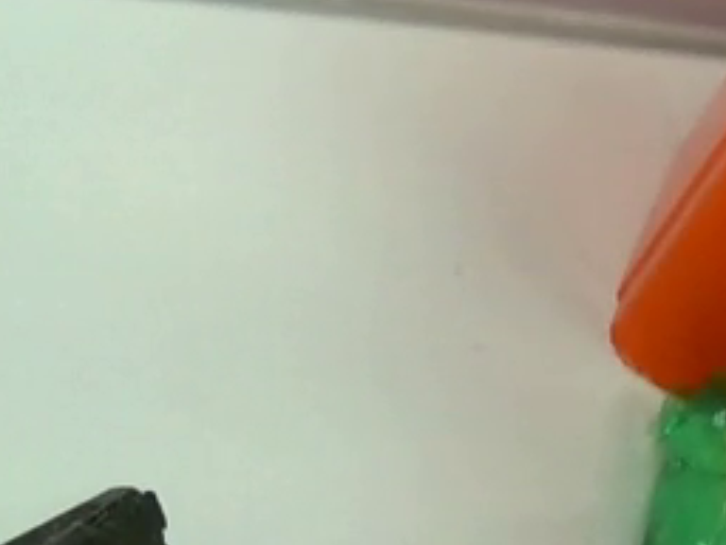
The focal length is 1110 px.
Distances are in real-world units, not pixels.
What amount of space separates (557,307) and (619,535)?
0.135 metres

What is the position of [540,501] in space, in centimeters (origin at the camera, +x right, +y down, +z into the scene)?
(8.7, 11.2, 53.1)

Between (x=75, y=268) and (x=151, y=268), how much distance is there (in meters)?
0.034

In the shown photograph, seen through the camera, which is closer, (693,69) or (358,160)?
(358,160)

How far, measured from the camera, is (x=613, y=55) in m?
0.757

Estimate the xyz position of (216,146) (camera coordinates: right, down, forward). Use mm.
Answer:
(-75, -65, 609)

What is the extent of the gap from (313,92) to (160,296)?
6.76 inches

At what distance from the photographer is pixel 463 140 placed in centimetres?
66.5

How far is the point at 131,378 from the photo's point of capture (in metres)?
0.513

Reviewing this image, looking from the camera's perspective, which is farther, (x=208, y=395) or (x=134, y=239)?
(x=134, y=239)

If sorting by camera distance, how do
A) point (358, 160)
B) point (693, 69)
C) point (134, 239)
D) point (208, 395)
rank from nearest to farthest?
point (208, 395), point (134, 239), point (358, 160), point (693, 69)

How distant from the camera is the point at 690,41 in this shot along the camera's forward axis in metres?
0.798

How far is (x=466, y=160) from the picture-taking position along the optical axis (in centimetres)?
65.6

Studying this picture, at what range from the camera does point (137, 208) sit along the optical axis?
57.1cm

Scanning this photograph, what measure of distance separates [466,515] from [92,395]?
177 mm

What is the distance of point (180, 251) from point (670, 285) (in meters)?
0.246

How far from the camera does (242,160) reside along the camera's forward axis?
0.609 meters

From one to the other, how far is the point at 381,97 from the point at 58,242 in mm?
214

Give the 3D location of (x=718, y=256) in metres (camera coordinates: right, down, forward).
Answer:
(0.173, -0.008, 0.527)

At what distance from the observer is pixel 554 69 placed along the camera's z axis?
0.728 metres

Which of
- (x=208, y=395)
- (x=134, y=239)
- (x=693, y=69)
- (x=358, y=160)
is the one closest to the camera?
(x=208, y=395)

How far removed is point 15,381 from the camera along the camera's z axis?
49.8 cm
